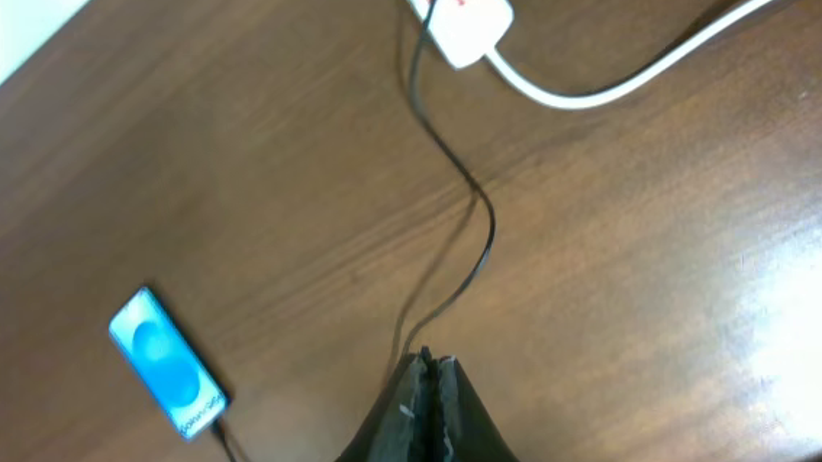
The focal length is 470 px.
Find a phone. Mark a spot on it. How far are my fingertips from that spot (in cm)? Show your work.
Where the fingertips would meet: at (428, 378), depth ≈ 9.5 cm
Phone: at (164, 359), depth ≈ 50.0 cm
Forward = object depth − fingertip depth = 50.0 − 9.5 = 40.5 cm
Right of the fingertips ≈ -28.3 cm
Down from the fingertips ≈ 13.1 cm
Total distance = √(forward² + right² + down²) = √(40.5² + (-28.3)² + 13.1²) = 51.1 cm
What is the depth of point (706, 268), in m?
0.379
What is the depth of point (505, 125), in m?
0.413
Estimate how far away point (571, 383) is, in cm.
40.7
